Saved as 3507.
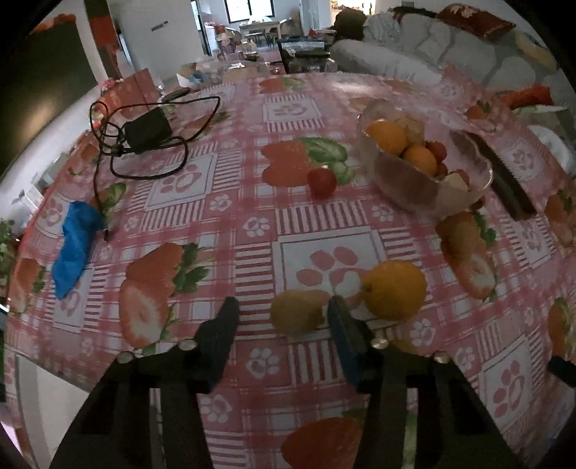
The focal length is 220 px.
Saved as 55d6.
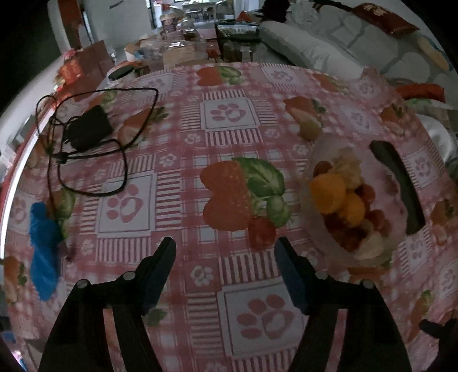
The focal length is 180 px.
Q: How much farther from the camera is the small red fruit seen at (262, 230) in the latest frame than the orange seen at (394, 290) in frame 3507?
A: 1.6 inches
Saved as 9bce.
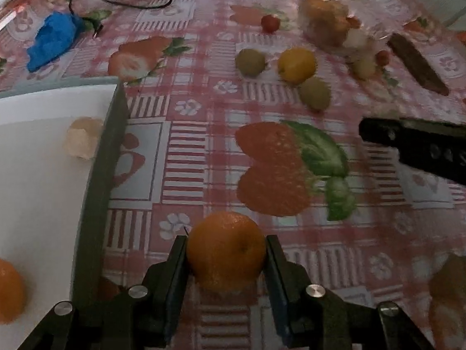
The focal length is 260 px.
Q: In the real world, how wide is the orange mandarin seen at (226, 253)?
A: 1.3 inches
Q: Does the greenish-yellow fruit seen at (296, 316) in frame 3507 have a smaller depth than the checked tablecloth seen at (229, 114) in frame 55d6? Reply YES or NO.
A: YES
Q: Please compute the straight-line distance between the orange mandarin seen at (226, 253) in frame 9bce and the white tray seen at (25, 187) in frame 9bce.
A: 5.7 inches
